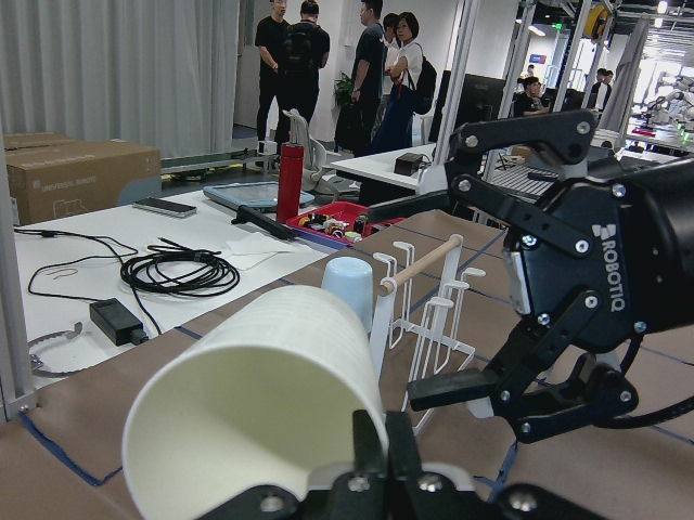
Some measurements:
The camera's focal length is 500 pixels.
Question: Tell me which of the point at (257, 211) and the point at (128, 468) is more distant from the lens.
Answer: point at (257, 211)

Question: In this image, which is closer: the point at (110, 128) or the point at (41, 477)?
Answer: point at (41, 477)

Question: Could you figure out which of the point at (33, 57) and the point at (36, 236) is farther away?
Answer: point at (33, 57)

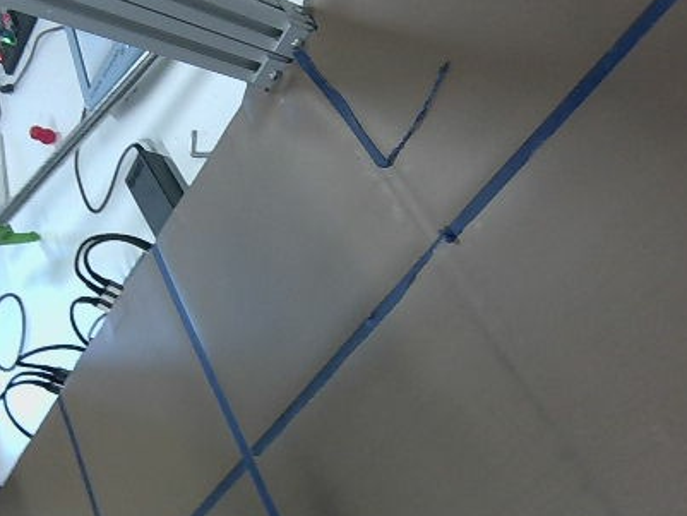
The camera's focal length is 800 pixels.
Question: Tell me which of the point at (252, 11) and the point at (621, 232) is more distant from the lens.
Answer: point at (252, 11)

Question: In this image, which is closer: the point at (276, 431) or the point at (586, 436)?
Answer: point at (586, 436)

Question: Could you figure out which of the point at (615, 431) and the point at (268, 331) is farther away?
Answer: point at (268, 331)

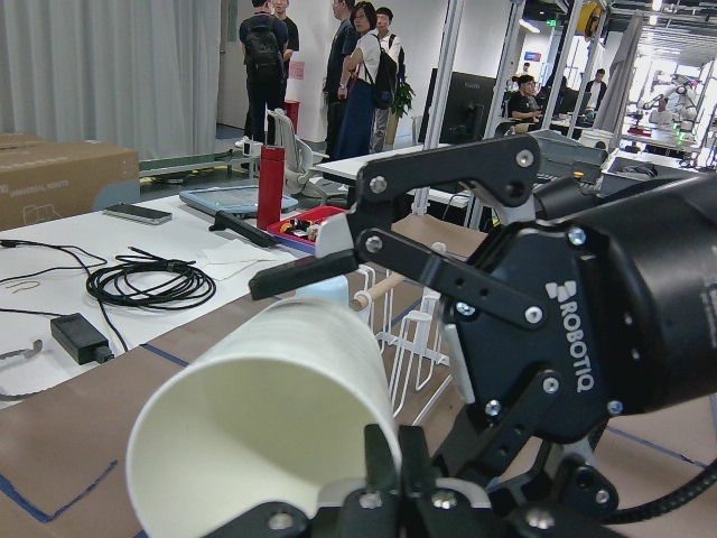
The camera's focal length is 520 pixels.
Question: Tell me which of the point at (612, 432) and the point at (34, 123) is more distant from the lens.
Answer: point at (34, 123)

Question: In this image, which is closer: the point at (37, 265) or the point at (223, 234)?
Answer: point at (37, 265)

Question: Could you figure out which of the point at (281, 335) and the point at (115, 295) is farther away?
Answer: point at (115, 295)

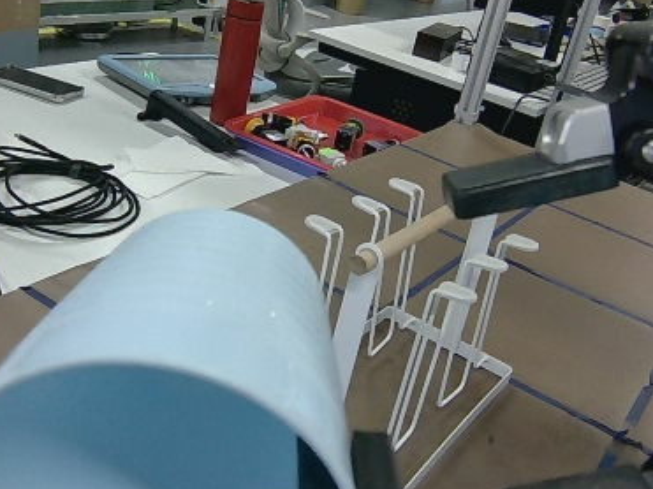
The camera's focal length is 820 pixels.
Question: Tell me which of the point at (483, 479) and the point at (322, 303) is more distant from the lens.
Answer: point at (483, 479)

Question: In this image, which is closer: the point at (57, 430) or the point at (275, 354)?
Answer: point at (275, 354)

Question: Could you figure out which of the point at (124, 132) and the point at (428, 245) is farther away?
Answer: point at (124, 132)

